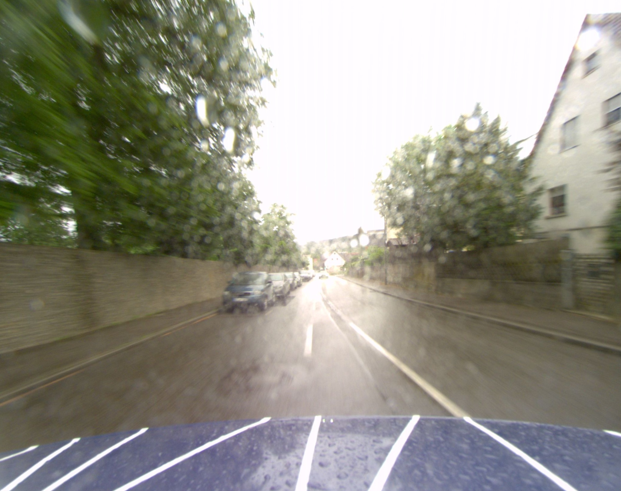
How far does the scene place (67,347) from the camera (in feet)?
21.7

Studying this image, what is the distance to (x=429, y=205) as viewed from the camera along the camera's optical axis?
16226 millimetres

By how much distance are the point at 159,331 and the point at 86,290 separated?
213 centimetres

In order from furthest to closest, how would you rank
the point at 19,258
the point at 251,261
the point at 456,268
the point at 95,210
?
the point at 251,261
the point at 456,268
the point at 95,210
the point at 19,258

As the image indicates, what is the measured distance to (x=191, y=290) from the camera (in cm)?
1375

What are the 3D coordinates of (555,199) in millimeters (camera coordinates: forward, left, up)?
(13703, -11726, 2144)

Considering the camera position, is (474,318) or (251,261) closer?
(474,318)

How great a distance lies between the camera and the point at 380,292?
62.9 ft

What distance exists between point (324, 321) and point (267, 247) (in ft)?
78.6

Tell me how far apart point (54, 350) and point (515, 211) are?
47.2ft

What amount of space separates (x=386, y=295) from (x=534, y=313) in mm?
9040

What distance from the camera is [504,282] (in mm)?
10275

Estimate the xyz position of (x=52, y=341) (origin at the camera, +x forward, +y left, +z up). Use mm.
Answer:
(6629, 5871, -2200)

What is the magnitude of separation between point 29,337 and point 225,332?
404 cm

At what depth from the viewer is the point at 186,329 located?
834cm

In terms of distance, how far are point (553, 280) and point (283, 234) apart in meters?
37.0

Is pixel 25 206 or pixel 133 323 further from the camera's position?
pixel 133 323

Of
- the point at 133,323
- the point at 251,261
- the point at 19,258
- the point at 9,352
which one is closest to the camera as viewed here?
the point at 9,352

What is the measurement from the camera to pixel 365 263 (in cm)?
4092

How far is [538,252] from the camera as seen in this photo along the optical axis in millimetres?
8848

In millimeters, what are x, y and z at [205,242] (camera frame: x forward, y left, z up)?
(15554, 5473, 123)

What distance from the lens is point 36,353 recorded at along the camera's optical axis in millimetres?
6152
